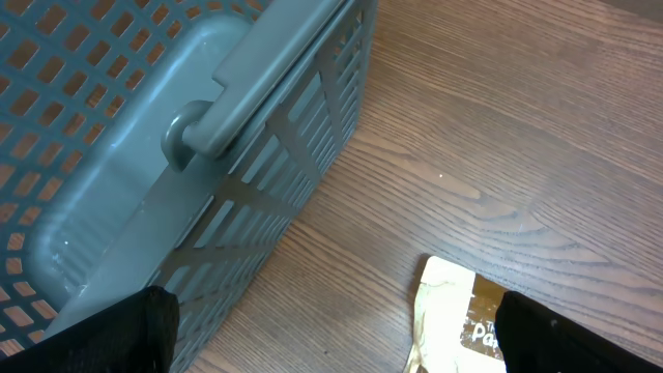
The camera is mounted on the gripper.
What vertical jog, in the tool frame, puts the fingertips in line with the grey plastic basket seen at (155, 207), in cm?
2.5 cm up

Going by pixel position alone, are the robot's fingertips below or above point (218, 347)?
above

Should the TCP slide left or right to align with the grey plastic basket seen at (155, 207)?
left

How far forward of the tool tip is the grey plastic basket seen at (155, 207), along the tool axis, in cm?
1.1 cm

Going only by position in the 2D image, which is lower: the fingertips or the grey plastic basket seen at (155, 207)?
the fingertips

